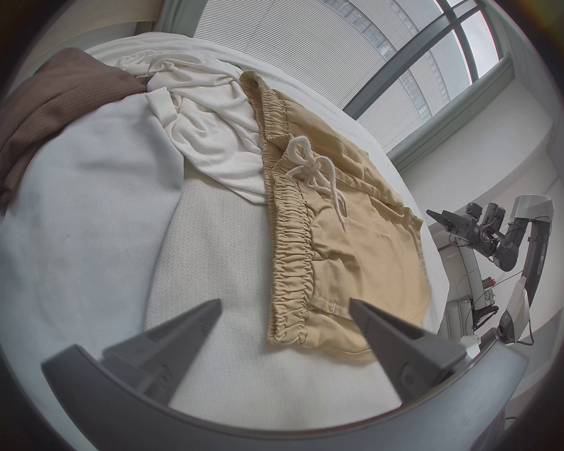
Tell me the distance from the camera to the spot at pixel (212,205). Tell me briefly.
Depth: 11.1 cm.

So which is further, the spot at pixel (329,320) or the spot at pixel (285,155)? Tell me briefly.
the spot at pixel (285,155)

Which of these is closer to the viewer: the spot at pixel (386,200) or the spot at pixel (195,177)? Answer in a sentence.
The spot at pixel (195,177) sits closer.

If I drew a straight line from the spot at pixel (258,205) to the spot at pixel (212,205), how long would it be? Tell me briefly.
roughly 4.0 cm

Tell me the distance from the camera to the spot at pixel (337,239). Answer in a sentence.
I'd say 12.9 cm.

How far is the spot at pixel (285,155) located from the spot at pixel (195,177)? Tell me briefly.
Estimated: 8.5 cm.

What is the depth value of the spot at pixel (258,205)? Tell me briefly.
About 13.4 cm from the camera.

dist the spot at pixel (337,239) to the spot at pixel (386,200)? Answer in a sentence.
The distance is about 24.4 cm.

